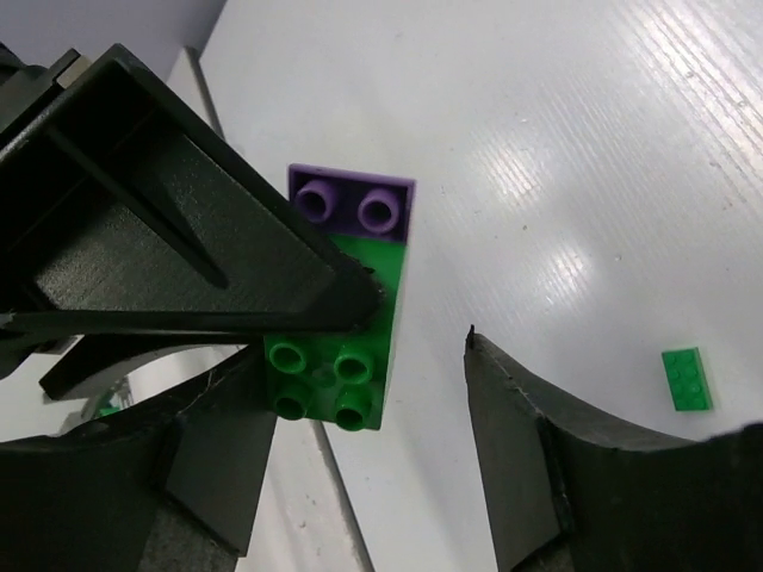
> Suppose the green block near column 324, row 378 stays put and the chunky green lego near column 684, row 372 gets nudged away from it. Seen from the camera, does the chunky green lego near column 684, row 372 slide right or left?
right
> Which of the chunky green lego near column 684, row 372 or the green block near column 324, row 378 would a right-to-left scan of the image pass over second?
the green block
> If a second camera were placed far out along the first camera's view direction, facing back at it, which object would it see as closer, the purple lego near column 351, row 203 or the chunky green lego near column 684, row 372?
the chunky green lego
